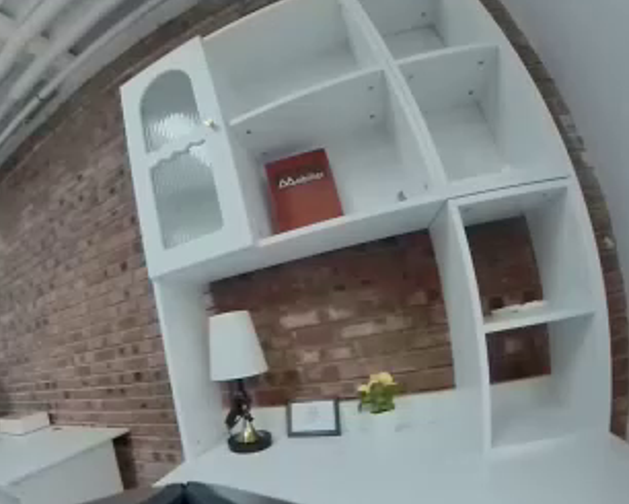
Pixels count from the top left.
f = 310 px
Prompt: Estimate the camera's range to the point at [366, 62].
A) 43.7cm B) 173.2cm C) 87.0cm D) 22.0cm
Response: C)

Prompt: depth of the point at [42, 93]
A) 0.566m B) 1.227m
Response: B)

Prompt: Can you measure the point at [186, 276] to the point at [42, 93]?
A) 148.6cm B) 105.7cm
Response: A)

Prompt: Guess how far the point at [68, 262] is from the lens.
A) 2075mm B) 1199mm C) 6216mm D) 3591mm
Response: B)

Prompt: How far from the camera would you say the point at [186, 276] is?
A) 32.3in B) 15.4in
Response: A)

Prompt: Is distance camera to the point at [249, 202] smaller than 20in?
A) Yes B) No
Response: B)

